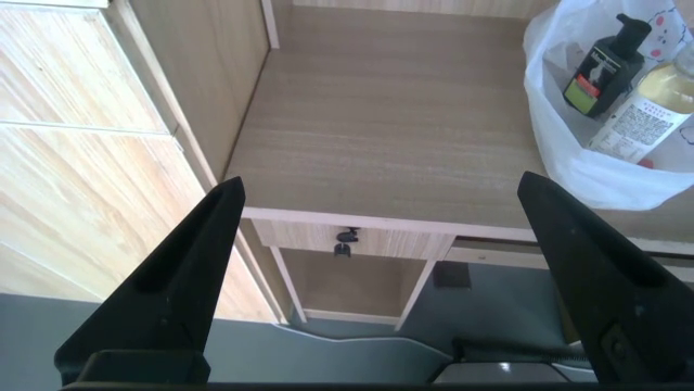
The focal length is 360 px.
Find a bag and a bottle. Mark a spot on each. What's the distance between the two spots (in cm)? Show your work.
Bag: at (608, 183), depth ≈ 39.7 cm
Bottle: at (613, 61), depth ≈ 46.3 cm
Offset across the image ≈ 17.1 cm
Depth offset = 46.3 − 39.7 = 6.6 cm
Total distance = √(offset across the image² + depth offset²) = √(17.1² + 6.6²) = 18.3 cm
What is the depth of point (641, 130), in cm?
40.3
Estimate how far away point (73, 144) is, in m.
0.387
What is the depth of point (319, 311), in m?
0.949
